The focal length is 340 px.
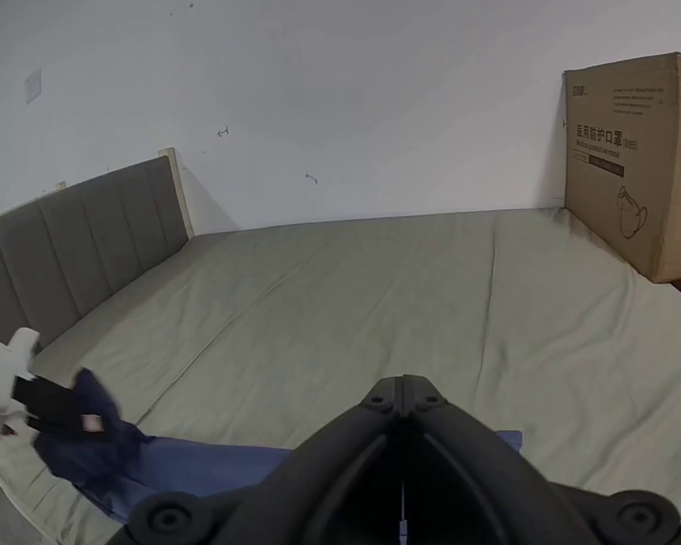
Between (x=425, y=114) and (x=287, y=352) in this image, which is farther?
(x=425, y=114)

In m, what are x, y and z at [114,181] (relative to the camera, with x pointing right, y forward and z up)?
(-0.775, 0.974, 0.280)

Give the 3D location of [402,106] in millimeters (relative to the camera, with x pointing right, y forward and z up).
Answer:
(196, 1027, 555)

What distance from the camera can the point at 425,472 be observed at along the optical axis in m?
0.079

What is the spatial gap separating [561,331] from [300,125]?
1041 mm

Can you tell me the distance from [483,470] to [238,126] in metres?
1.333

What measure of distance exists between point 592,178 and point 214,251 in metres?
1.263

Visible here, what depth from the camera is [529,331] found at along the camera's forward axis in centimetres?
50.3

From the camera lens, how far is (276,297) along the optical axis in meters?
0.773

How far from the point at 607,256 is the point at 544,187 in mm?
470

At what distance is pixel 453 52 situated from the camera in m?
0.904

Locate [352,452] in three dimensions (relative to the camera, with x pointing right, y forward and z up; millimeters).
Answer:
(2, 75, -43)

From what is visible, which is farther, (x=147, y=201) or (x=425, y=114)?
(x=147, y=201)

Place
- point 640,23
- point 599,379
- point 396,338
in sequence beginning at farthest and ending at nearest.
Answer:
point 640,23 → point 396,338 → point 599,379

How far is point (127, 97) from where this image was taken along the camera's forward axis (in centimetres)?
121.8

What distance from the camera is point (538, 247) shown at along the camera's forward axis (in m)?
0.772

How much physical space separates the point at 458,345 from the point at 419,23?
3.286ft

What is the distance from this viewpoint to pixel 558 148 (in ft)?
3.156

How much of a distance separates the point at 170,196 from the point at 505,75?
132.9 centimetres

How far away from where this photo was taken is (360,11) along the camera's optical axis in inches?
35.59

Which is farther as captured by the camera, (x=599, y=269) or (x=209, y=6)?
(x=209, y=6)

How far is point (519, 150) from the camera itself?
1002 mm

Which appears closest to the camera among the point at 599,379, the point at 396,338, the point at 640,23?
the point at 599,379
